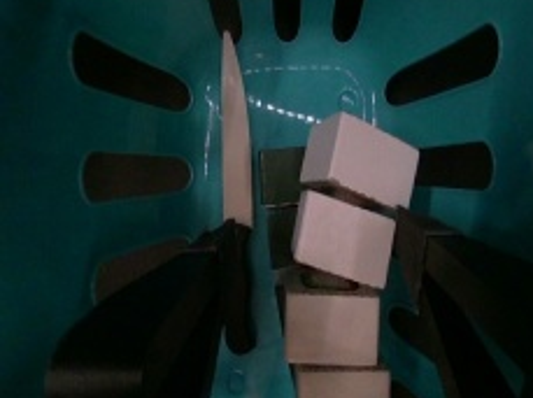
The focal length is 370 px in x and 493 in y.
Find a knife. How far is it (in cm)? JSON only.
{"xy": [236, 150], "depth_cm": 18.9}
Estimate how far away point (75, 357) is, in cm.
7.1
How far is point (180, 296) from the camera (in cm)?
8.9
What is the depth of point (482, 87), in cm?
14.0
